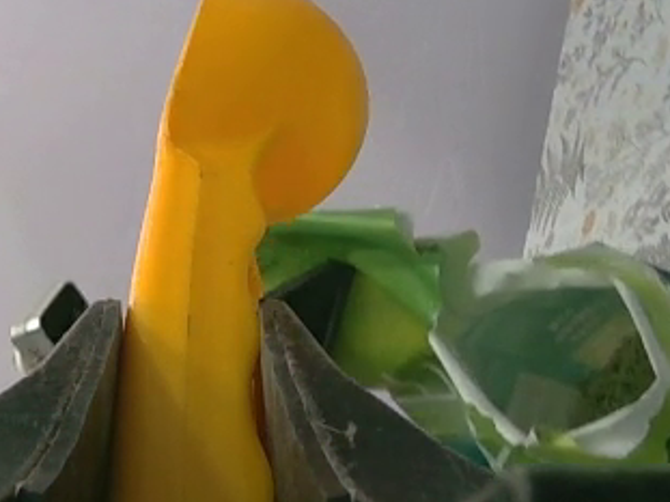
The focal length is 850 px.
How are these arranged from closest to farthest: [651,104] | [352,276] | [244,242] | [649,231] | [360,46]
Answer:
[244,242] → [352,276] → [649,231] → [651,104] → [360,46]

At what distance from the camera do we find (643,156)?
0.66 meters

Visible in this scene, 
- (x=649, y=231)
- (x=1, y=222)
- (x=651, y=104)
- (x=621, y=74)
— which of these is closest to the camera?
(x=649, y=231)

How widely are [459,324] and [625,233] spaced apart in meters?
0.34

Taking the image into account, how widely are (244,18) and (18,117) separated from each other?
767mm

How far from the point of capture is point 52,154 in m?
0.89

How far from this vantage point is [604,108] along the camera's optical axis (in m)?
0.75

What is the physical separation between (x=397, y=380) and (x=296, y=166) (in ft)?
0.78

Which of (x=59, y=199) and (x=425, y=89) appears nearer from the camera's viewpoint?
(x=59, y=199)

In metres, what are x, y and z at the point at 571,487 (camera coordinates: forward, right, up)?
(0.036, 0.009, -0.009)

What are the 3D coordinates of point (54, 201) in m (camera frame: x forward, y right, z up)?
(0.884, -0.303, 0.053)

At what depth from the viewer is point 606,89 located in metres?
0.76

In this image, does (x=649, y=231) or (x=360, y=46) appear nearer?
(x=649, y=231)

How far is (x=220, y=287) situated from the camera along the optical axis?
14.2 cm

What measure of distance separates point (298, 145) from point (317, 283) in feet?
0.69

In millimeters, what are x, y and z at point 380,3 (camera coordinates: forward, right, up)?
(942, 48, 274)

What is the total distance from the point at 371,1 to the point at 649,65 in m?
0.35

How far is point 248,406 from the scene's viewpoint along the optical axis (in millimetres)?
124

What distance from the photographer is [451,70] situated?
0.95 m

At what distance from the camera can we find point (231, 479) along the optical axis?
0.11 m

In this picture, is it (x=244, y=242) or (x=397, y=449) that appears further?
(x=244, y=242)

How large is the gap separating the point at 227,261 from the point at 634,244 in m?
0.55

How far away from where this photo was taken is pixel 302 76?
0.19 m
